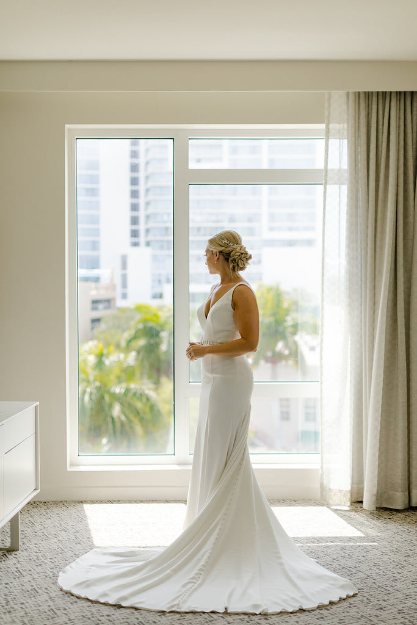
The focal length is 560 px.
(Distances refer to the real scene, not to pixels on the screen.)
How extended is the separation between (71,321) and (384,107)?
270 cm

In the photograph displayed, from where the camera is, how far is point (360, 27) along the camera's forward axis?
10.5 ft

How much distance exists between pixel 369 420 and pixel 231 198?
1.88m

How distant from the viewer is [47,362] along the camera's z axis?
4.02m

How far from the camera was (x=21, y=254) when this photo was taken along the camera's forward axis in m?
4.00

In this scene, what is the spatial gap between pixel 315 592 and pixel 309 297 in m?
2.25

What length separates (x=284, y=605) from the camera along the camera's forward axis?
2418mm

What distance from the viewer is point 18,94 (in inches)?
155

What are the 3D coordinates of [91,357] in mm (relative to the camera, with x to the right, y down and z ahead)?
(-878, 341, 4195)

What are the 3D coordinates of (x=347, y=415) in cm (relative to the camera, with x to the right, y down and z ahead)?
(98, 73, 395)

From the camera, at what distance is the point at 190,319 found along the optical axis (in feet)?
13.8

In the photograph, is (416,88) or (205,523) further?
(416,88)

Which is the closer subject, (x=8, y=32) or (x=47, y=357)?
(x=8, y=32)

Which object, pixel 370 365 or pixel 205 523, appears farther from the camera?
pixel 370 365

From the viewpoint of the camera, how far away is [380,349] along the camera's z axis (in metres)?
3.78

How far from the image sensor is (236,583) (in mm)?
2521

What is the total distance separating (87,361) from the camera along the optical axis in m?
4.20

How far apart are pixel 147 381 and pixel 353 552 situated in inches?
73.4

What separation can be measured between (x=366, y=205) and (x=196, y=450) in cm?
207

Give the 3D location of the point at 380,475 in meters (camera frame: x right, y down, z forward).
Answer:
(1.20, 1.13, 3.89)

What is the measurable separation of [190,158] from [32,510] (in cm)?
275
